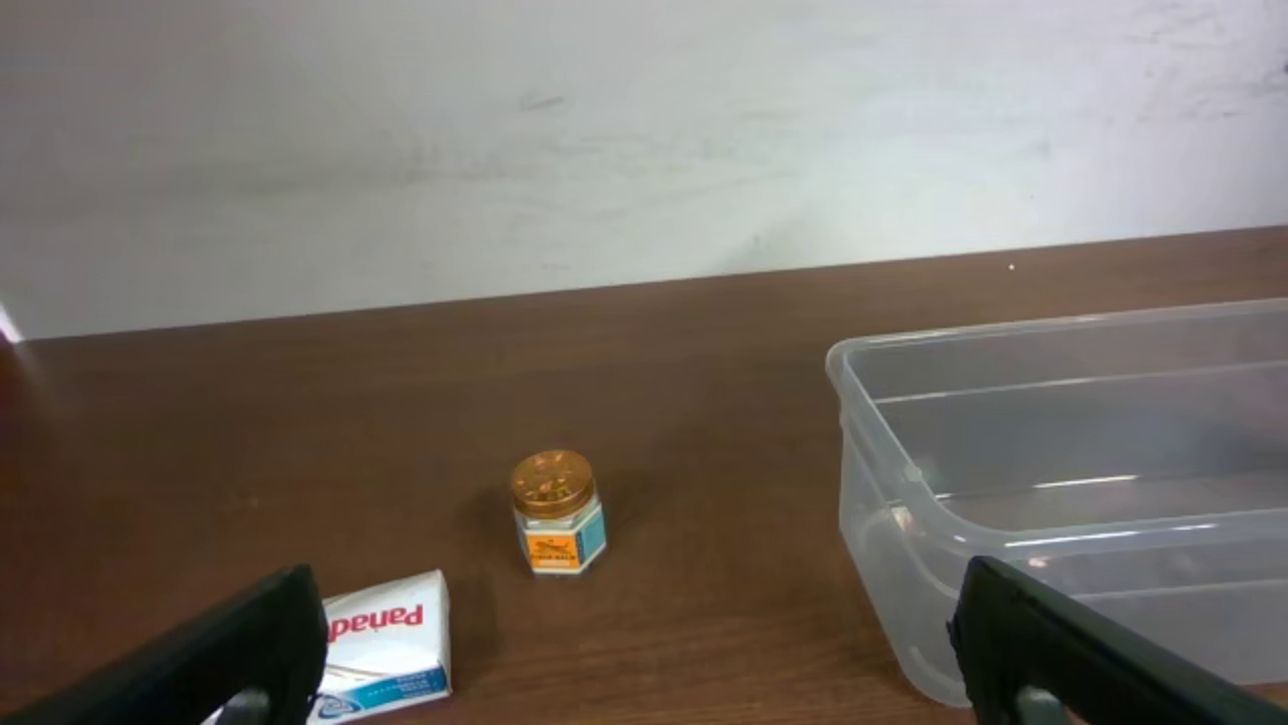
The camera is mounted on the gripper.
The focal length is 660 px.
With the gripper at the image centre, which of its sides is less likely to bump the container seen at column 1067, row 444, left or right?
Left

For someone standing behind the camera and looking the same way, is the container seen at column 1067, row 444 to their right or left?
Right

